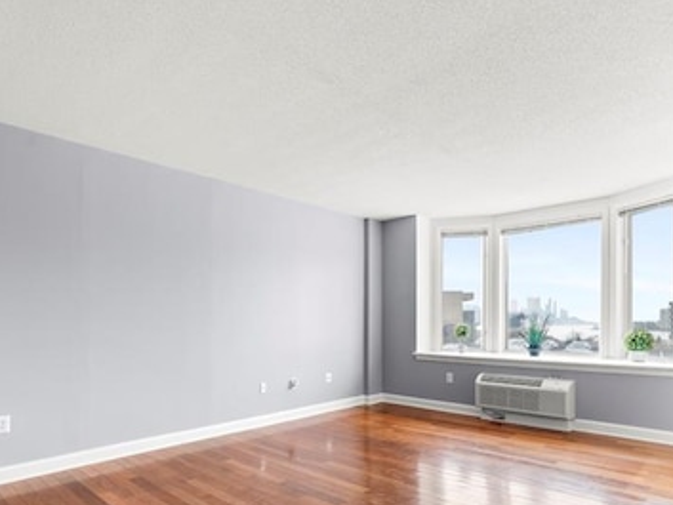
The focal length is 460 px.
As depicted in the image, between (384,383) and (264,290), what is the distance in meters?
2.34

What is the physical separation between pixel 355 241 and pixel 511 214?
1.99 m

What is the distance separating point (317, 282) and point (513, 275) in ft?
8.14

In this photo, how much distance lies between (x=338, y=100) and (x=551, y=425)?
378 cm

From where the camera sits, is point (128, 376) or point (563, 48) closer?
point (563, 48)

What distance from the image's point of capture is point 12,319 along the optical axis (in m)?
3.23

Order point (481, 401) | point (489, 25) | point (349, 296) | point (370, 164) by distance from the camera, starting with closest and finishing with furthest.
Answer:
point (489, 25) → point (370, 164) → point (481, 401) → point (349, 296)

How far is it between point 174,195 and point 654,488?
4.36 metres

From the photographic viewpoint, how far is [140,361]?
3.83 meters

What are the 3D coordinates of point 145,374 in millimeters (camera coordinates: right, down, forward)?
(-1650, 1078, 3848)

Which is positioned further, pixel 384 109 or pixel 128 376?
pixel 128 376

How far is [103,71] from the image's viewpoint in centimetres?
269

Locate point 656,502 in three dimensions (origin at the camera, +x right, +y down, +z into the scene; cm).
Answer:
(195, 153, 263)

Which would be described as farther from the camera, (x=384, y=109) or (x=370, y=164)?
(x=370, y=164)

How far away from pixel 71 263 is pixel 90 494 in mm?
1726

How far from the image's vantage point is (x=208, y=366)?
4297mm

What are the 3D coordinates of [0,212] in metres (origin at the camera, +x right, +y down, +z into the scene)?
(-2.37, -0.25, 3.30)

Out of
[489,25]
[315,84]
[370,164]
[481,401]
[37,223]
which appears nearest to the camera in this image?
[489,25]

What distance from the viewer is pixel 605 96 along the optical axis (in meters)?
2.93

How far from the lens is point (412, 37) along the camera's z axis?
236cm

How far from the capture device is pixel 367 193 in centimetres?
514

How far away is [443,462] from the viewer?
3.44 metres

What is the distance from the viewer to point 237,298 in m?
4.67
